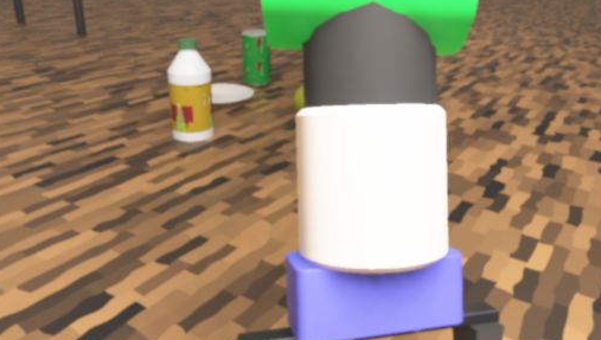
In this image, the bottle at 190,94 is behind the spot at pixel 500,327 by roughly 58 centimeters.
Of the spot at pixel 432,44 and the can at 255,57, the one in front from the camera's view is the spot at pixel 432,44.
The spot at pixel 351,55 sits 21 centimeters from the camera.
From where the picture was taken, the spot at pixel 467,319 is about 25 centimeters away.
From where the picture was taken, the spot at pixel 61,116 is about 97 centimeters away.
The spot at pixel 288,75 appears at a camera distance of 129 centimeters.
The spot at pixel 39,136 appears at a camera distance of 87 centimeters.
